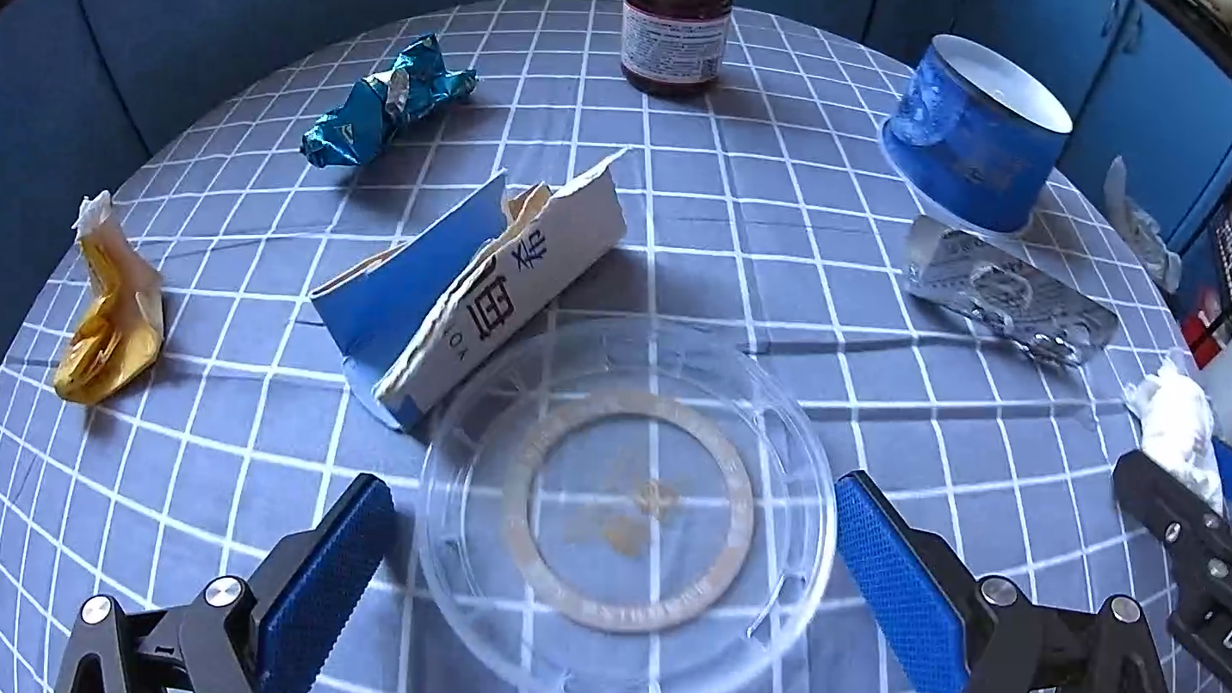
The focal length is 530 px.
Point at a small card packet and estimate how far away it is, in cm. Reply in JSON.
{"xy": [509, 263], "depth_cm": 12.2}
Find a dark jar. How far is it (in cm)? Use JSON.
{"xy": [677, 11], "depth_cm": 17.5}
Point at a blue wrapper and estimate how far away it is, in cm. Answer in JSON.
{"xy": [385, 104], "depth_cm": 16.3}
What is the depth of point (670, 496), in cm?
11.8
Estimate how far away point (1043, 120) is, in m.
0.143
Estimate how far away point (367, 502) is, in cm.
9.8
